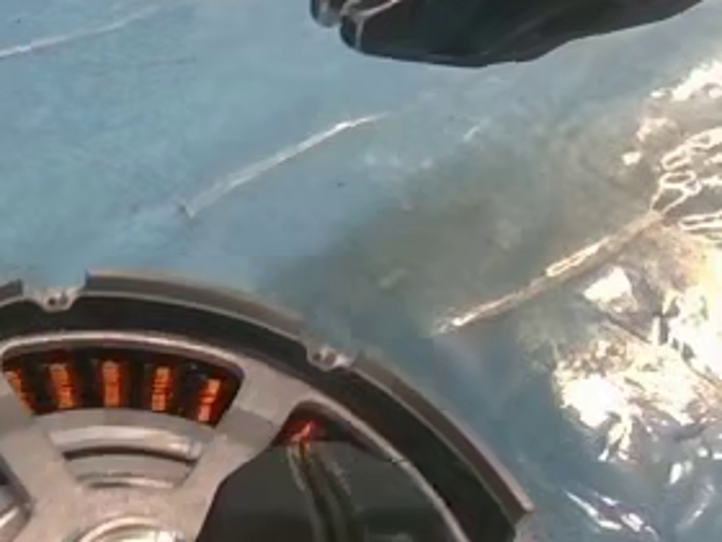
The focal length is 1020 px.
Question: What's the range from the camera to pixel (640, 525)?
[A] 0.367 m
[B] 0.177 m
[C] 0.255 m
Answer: B

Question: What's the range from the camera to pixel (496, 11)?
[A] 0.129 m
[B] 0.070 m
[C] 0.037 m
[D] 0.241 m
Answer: A

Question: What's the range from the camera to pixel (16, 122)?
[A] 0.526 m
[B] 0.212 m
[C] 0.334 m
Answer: B

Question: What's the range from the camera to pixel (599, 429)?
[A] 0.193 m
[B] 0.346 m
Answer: A

